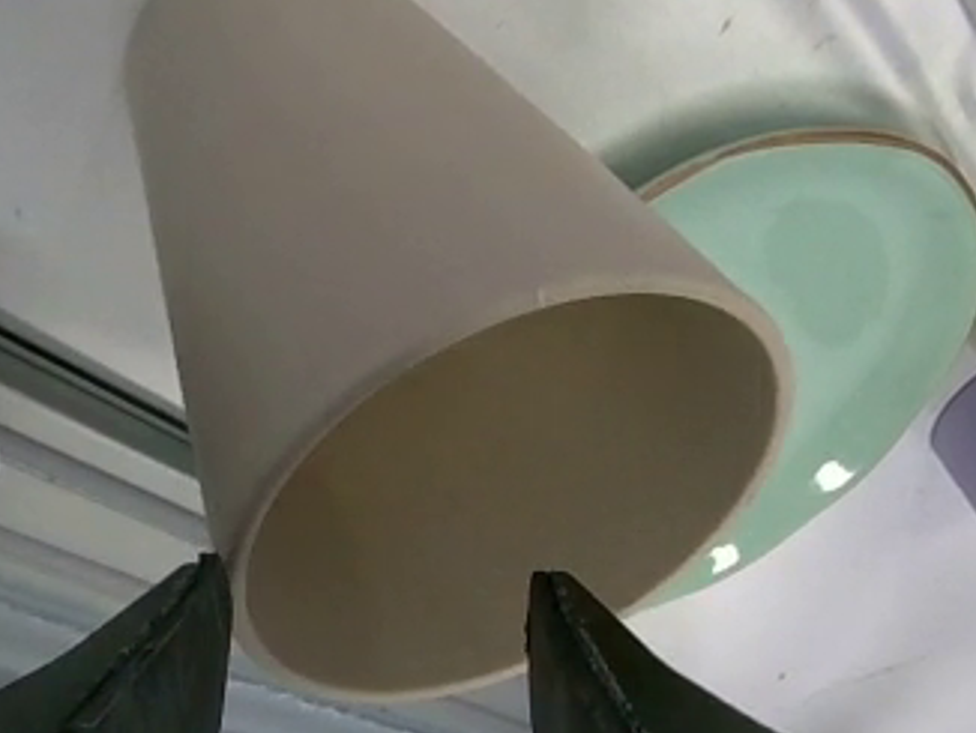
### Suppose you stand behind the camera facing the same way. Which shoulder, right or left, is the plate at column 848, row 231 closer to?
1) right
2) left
1

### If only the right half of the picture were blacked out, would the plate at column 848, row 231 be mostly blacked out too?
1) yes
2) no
1

